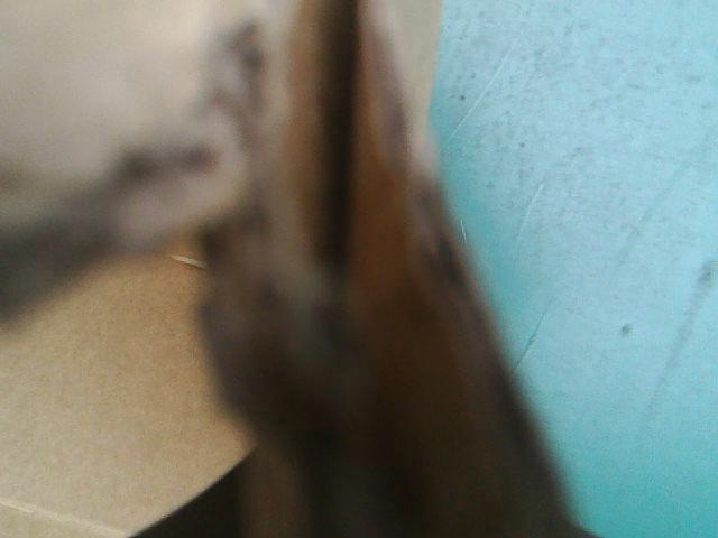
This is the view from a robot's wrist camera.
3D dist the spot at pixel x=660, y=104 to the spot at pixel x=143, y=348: 225 mm
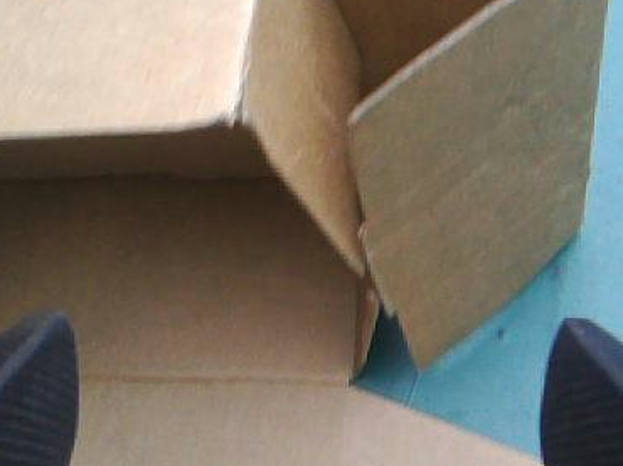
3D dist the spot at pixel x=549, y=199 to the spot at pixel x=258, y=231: 151 mm
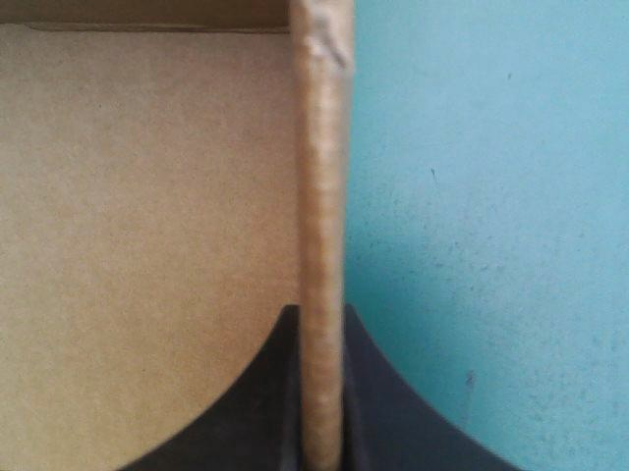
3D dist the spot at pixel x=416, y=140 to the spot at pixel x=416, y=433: 326 mm
